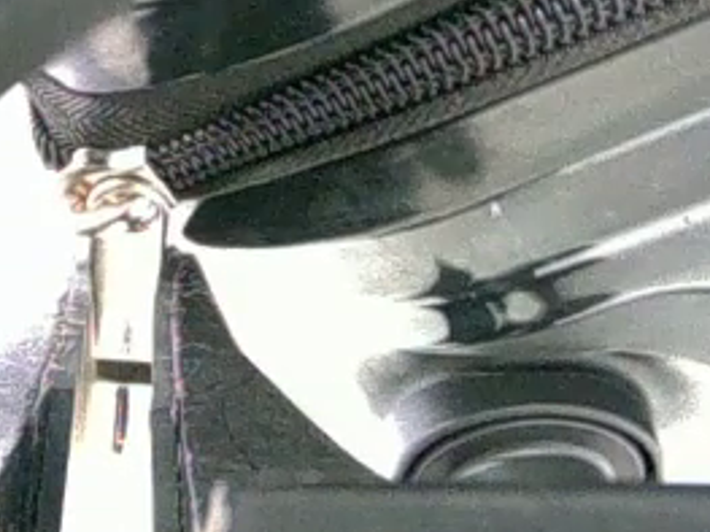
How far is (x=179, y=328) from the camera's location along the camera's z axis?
116mm

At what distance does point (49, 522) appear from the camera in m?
0.092

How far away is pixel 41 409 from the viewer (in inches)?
3.75

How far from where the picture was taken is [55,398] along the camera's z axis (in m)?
0.099
